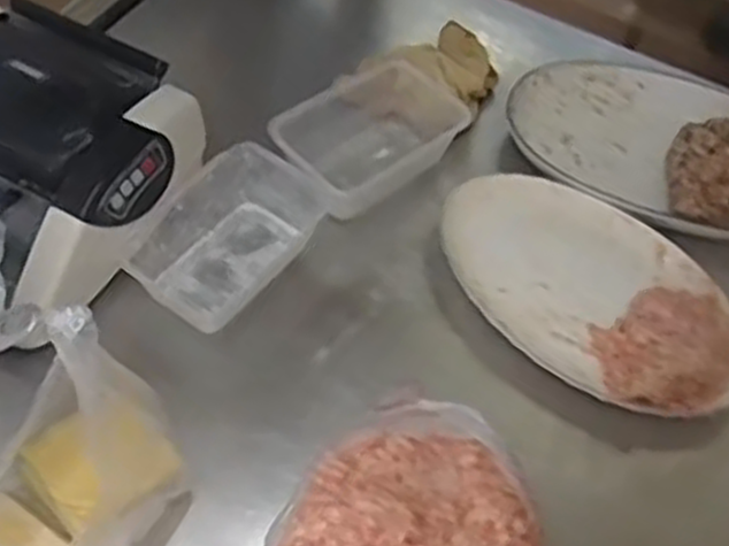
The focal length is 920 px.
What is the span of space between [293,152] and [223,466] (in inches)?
10.80

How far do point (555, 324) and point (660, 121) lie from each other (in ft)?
0.930

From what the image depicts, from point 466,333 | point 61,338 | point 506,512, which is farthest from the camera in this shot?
point 466,333

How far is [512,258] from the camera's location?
0.810 metres

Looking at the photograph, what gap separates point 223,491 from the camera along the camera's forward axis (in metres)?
0.678

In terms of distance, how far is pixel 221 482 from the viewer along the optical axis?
2.238 ft

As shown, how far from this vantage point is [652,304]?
0.755 metres

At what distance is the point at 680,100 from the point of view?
93.2cm

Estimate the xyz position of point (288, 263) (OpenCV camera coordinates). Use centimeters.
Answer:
(-6.6, -0.8, 79.5)

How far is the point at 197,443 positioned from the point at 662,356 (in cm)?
36.7

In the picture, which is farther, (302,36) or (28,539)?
(302,36)

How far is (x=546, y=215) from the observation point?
83.9 centimetres

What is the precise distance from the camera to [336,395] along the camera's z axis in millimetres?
724

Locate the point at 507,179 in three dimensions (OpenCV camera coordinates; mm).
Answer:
(131, -85, 839)

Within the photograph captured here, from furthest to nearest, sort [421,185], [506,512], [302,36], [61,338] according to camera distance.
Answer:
[302,36]
[421,185]
[506,512]
[61,338]

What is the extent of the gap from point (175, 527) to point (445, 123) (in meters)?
0.445

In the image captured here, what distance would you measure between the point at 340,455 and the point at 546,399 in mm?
201

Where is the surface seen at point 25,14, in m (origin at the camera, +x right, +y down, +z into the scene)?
(-0.291, -0.222, 0.796)

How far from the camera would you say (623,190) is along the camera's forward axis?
851 millimetres

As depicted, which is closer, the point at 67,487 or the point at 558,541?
the point at 67,487

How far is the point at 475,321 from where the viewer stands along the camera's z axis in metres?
0.767

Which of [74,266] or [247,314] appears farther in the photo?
[247,314]

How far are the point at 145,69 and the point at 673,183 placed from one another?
1.574ft
